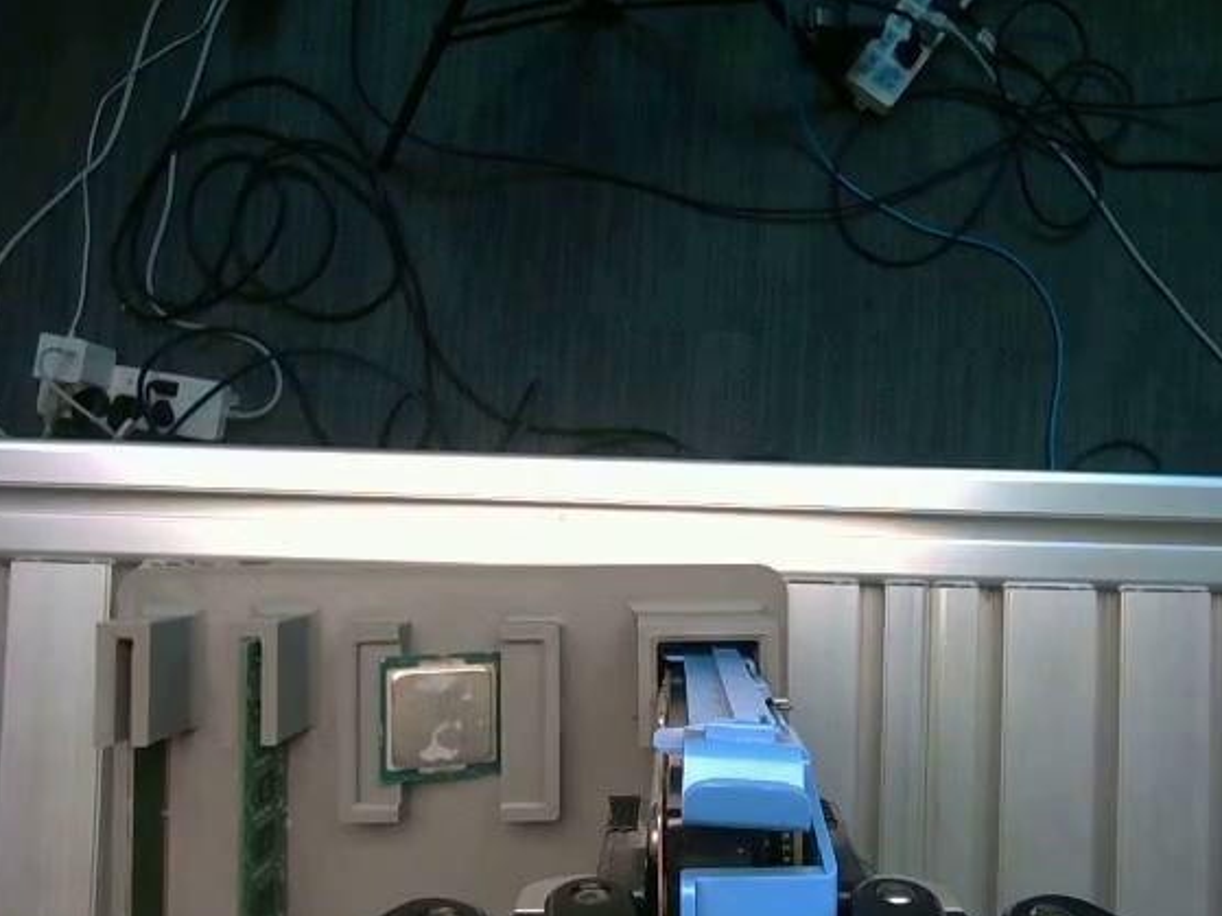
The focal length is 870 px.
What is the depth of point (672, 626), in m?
0.23
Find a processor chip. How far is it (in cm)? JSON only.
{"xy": [438, 696], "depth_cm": 25.6}
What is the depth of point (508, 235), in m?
1.11
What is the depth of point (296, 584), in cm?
26.5
